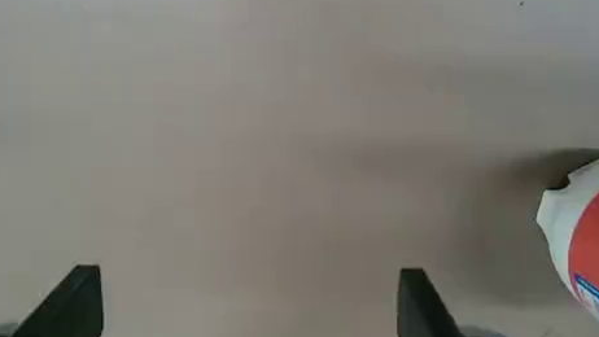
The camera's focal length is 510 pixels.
- hand move to the label @ [593, 298]: Right 292 millimeters; down 159 millimeters; forward 291 millimeters.
